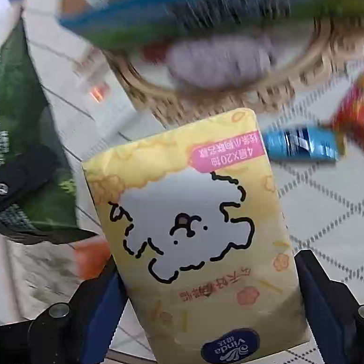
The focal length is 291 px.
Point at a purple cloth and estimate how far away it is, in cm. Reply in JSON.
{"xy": [220, 61], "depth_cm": 29.2}
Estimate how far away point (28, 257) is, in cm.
39.3
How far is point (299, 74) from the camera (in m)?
0.274
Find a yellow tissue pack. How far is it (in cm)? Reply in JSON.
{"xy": [192, 230], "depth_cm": 9.0}
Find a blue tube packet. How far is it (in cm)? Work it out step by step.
Pixel: (300, 143)
Opposite edges: (302, 161), (303, 124)
Apparent span = √((303 - 302)² + (161 - 124)²) = 37 px
Physical span ≈ 3.6 cm
Depth = focal length × physical span / apparent span = 291 × 3.6 / 37 = 28.3 cm
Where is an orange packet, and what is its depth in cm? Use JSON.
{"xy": [91, 258], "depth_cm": 29.1}
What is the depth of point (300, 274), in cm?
9.7
